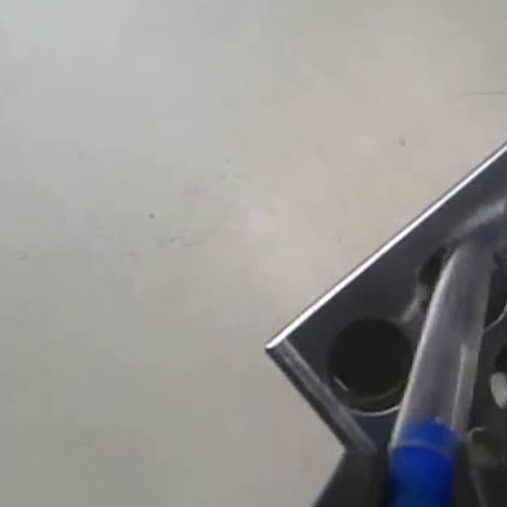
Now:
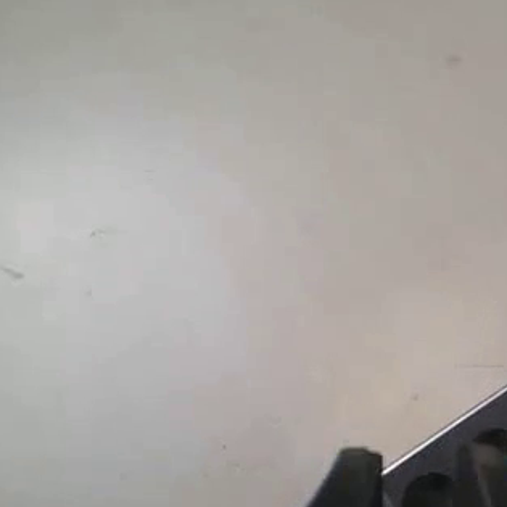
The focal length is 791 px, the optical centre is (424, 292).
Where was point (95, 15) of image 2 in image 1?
out of view
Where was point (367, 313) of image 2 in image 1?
[329, 24]
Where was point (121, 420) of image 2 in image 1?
[12, 187]
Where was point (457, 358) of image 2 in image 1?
[455, 84]
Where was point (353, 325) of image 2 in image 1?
[310, 43]
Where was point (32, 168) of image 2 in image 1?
out of view
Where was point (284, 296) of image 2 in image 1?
[210, 4]
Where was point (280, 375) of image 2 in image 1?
[217, 118]
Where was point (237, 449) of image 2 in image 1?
[171, 220]
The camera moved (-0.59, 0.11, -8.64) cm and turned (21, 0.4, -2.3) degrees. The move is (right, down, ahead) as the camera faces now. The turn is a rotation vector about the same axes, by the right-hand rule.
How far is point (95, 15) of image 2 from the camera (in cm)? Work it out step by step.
Same point in image 1: out of view, so can't triangulate
Depth ≈ 43.3 cm
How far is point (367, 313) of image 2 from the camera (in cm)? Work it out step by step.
Same point in image 1: (329, 24)
Lens distortion: small
Corrected for the turn = (329, 24) rotated by (-21, -0.4, 2.3) degrees = (333, 320)
Parallax in x = 333 − 367 = -34 px
Pixels from centre = 333 − 424 = -91 px
Depth = (focal length × move right − pixels from centre × move ahead) ÷ parallax = (791 × (-0.59) − (-91) × (-8.64)) ÷ (-34) = (-466.69 − 786.24) ÷ (-34) = -1252.93 ÷ (-34) = 36.9 cm
